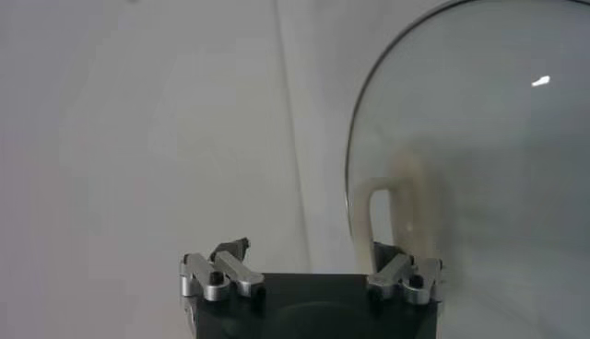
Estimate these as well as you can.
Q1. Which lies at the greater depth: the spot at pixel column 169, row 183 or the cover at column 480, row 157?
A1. spot at pixel column 169, row 183

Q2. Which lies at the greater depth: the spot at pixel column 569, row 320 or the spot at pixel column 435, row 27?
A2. spot at pixel column 435, row 27

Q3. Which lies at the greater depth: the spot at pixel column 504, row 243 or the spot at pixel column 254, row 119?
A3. spot at pixel column 254, row 119

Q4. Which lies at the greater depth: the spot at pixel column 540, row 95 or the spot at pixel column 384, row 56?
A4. spot at pixel column 384, row 56

